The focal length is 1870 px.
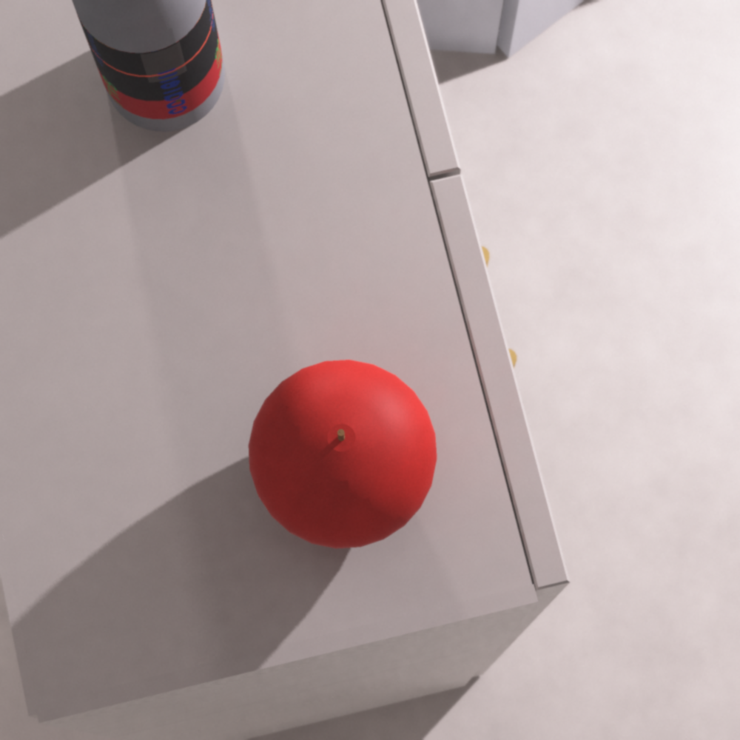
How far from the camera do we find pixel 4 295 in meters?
0.770

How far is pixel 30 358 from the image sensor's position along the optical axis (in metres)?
0.764

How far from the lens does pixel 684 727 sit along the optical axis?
1.332 meters

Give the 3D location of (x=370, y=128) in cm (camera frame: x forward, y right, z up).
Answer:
(78.6, 0.0, 10.1)

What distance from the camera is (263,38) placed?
0.795 metres

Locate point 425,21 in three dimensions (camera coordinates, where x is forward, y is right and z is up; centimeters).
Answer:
(139.2, 4.2, 26.0)

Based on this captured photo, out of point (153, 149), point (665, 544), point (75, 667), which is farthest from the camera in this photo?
point (665, 544)

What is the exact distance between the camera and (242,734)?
124.2 cm

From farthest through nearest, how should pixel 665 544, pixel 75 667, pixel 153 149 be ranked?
pixel 665 544, pixel 153 149, pixel 75 667

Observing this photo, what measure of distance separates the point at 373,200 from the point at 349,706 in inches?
20.79

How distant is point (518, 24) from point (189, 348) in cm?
69.1

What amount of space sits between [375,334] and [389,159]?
7.6 cm

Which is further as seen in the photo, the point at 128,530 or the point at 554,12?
the point at 554,12

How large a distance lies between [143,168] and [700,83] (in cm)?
75.5

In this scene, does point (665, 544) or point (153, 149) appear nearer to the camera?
point (153, 149)

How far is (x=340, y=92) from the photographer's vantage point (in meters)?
0.789

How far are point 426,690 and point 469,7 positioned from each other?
1.613ft

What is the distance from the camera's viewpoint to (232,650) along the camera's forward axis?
73.8 centimetres

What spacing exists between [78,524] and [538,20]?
30.52 inches

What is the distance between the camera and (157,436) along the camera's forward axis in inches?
29.81

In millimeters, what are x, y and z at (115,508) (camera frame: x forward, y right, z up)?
(751, -102, -56)

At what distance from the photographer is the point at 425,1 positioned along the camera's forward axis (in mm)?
1357

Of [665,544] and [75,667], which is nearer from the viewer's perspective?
[75,667]
